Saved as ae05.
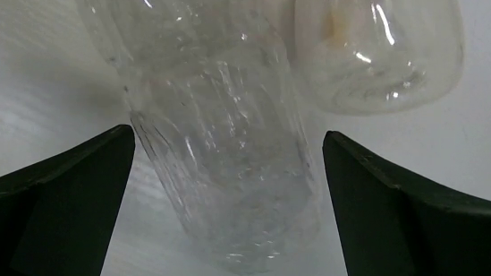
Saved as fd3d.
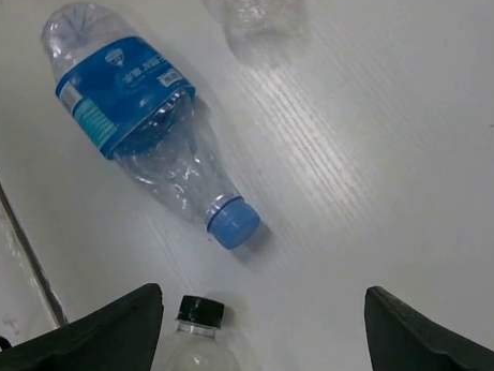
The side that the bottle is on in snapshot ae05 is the right.
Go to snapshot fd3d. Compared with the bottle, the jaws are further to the right in the image.
